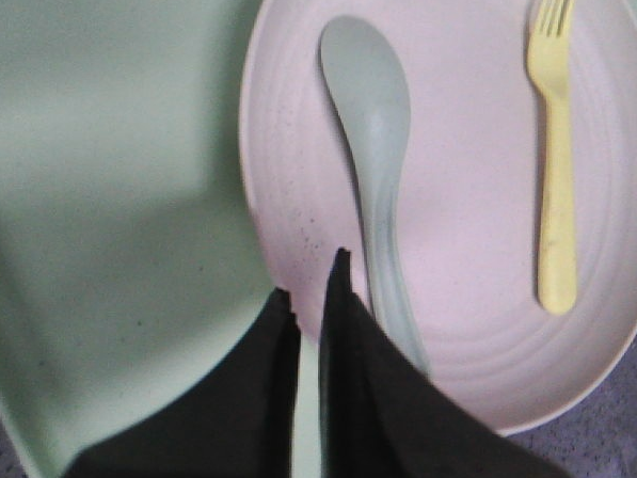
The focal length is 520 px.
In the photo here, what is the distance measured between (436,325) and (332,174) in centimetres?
8.3

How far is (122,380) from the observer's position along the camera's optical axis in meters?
0.171

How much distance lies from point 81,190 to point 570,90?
0.240m

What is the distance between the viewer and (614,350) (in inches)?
9.58

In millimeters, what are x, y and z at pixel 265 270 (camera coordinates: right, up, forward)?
(-19, -11, 191)

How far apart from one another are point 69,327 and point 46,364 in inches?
0.47

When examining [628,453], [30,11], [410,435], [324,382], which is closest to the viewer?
[410,435]

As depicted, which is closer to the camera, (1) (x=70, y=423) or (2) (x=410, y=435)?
(2) (x=410, y=435)

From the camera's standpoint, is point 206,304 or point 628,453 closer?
point 206,304

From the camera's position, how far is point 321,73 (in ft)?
0.640

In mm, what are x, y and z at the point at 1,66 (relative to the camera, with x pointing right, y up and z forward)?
(-93, 51, 153)

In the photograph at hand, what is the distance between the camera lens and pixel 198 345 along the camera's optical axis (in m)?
0.182

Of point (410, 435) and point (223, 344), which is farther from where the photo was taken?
point (223, 344)

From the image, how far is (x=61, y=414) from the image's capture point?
6.33 inches

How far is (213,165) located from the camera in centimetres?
18.1

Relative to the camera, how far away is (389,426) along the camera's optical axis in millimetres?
70

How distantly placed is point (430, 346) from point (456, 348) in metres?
0.015

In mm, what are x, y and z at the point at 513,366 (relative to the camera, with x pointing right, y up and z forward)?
(88, -57, 240)

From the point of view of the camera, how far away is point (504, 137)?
0.247 m

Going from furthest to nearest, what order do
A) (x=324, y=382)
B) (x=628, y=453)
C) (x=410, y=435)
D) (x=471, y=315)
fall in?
(x=628, y=453), (x=471, y=315), (x=324, y=382), (x=410, y=435)

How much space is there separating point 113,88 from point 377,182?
0.099m

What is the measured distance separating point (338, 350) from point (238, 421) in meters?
0.035

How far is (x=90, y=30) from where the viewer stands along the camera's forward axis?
163mm
